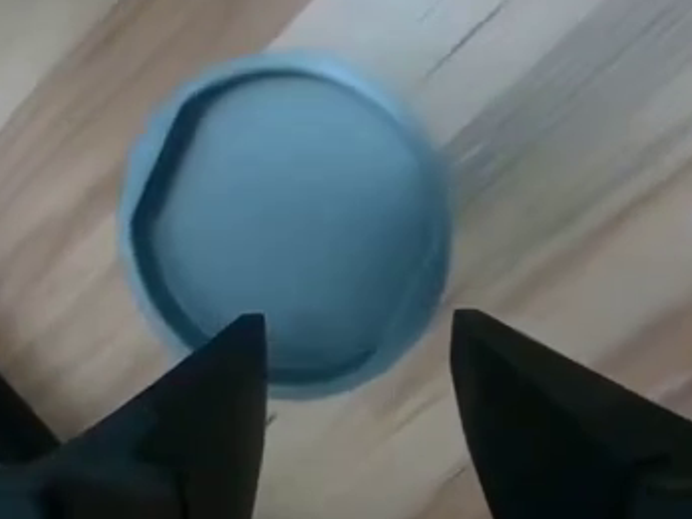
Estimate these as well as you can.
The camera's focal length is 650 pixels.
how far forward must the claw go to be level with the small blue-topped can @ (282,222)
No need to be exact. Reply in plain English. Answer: I'd say 26 millimeters.
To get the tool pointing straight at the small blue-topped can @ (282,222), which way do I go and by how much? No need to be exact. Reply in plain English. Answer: Translate 13 millimeters left and 12 millimeters up.
